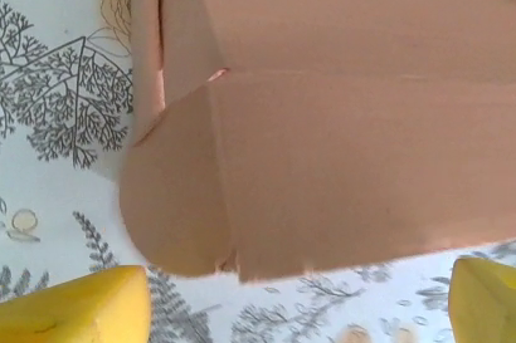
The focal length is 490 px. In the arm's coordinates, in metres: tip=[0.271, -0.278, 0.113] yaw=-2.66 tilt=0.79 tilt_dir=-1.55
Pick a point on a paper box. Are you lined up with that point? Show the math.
Paper box: at (363, 119)
Where the gripper would land if lowered vertically: (300, 286)
Offset right in the picture ≈ 0.014 m
Offset up in the picture ≈ 0.032 m
Picture right, in the arm's axes = (cos(yaw), sin(yaw)) = (cos(-2.66), sin(-2.66)) = (-0.886, -0.463)
Picture up, in the arm's axes = (-sin(yaw), cos(yaw)) = (0.463, -0.886)
Move = offset right * picture right + offset up * picture up = 0.014 * (-0.886, -0.463) + 0.032 * (0.463, -0.886) = (0.002, -0.035) m
Goal = tip + move = (0.271, -0.278) + (0.002, -0.035) = (0.273, -0.313) m
Length of the move = sqrt(0.002^2 + (-0.035)^2) = 0.035 m
Lined up (within 0.02 m)? 0.035 >= 0.02, so no
